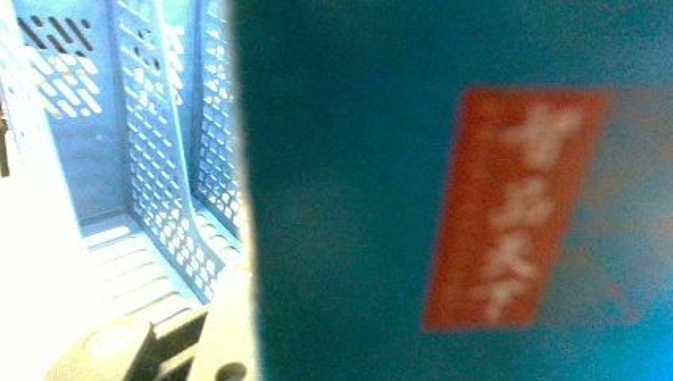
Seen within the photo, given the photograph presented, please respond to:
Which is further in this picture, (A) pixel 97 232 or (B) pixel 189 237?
(A) pixel 97 232

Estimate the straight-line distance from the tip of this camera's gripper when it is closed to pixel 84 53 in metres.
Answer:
0.324

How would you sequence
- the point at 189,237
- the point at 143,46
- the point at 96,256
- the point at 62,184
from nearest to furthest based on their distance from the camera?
the point at 62,184, the point at 143,46, the point at 189,237, the point at 96,256

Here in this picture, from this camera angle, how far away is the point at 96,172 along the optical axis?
361 millimetres

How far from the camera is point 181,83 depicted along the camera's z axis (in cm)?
38.2

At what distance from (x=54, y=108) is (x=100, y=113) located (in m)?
0.035

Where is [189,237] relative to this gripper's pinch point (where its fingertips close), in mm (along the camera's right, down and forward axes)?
(-147, 36, 206)

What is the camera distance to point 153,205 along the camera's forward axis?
35.9 centimetres

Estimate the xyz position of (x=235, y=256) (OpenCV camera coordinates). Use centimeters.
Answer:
(-11.9, 7.7, 40.6)

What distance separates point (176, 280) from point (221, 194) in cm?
11.4

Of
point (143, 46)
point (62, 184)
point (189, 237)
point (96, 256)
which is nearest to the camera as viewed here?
point (62, 184)

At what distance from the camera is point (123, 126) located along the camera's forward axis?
0.347 m

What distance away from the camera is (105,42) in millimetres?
304

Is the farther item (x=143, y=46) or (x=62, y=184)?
(x=143, y=46)

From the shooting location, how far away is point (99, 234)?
0.381 meters

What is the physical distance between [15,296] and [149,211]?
5.08 inches

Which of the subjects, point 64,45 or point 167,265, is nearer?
point 64,45

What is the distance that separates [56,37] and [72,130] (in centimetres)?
8.5

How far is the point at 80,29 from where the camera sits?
0.290 metres

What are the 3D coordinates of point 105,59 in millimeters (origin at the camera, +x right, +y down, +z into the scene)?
(-211, -120, 311)

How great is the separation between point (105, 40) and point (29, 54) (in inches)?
2.22

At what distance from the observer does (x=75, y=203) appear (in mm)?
366

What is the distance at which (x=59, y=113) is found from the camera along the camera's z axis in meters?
0.314

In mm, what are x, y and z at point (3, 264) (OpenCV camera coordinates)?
(-318, 70, 327)

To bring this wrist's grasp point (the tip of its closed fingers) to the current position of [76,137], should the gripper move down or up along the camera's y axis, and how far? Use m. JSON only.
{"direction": "up", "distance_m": 0.059}
